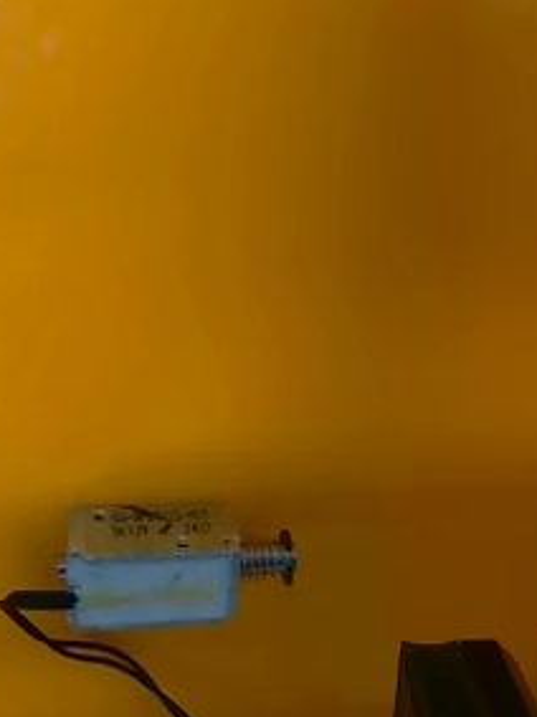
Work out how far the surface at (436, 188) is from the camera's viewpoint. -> approximately 4.8 inches
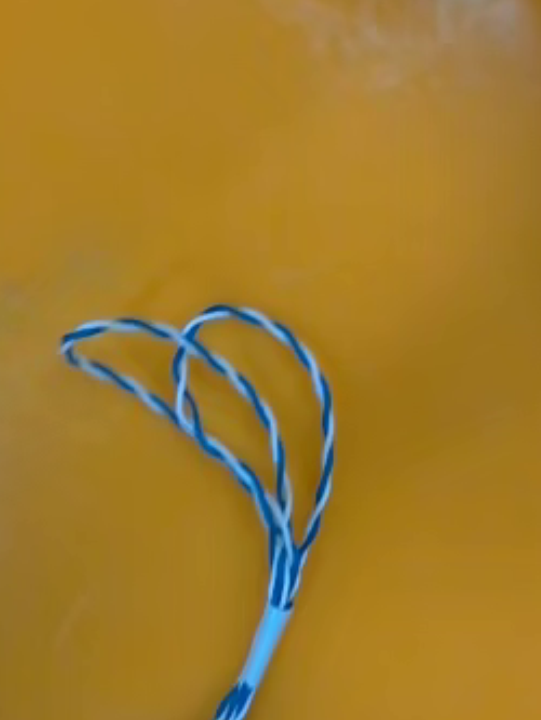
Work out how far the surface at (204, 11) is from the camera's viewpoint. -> approximately 6.0 inches
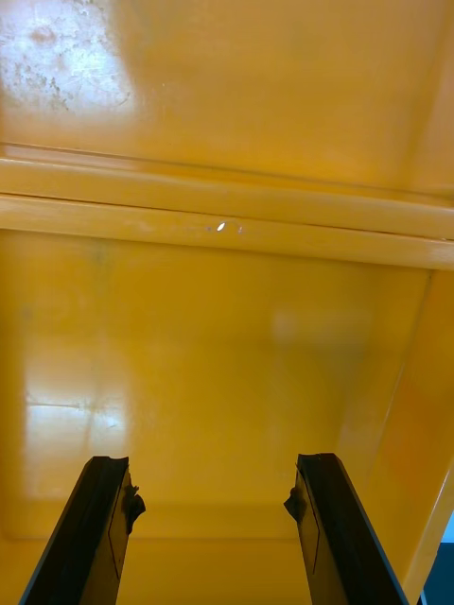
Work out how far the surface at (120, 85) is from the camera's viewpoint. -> approximately 8.0 inches
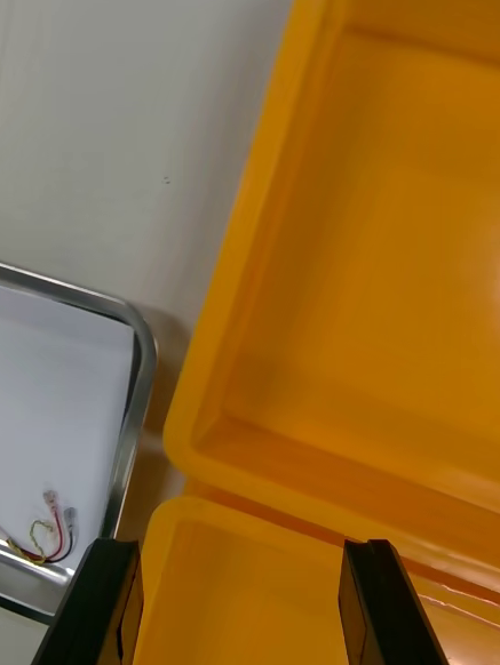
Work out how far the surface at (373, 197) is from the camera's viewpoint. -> approximately 11.5 inches
